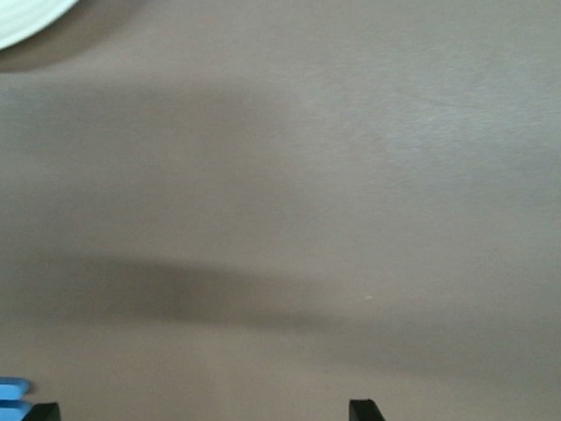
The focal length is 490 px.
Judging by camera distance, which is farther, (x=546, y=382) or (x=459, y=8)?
(x=546, y=382)

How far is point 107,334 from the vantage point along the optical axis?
0.249 m

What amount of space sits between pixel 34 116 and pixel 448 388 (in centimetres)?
25.3

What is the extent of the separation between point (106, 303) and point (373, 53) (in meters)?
0.180

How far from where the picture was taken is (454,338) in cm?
25.8

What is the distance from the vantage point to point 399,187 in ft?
0.793

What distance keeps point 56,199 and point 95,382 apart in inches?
4.00

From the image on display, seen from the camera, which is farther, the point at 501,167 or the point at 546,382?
the point at 546,382

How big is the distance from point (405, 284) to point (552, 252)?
0.074 m

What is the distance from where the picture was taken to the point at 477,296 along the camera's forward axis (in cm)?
25.4

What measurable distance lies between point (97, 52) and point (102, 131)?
0.036 meters

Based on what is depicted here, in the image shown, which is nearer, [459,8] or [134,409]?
[459,8]

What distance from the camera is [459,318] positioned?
10.08 inches

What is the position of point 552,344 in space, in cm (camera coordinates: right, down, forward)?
(14.1, 7.0, 26.1)

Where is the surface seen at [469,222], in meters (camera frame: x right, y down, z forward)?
(0.092, 0.006, 0.247)

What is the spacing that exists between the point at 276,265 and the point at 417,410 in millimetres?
112

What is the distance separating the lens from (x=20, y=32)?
195 mm

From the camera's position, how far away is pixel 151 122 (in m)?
0.230

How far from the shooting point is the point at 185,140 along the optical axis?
233 millimetres

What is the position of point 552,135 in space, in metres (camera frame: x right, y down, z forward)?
(0.127, -0.035, 0.241)

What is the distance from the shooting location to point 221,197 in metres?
0.238
